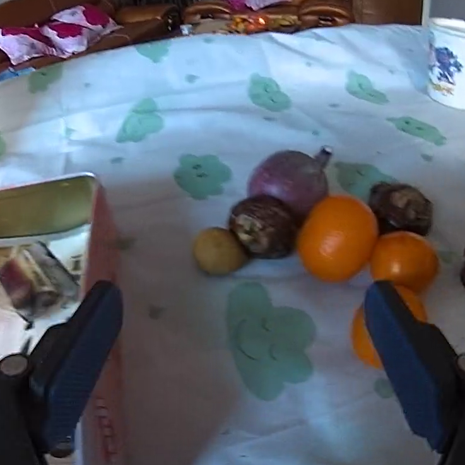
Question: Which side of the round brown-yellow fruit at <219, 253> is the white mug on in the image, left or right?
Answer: right

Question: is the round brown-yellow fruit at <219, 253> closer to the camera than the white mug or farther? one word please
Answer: closer

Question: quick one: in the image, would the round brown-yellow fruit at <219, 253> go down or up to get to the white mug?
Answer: up

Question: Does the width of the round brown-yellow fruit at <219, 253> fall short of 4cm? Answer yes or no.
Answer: yes

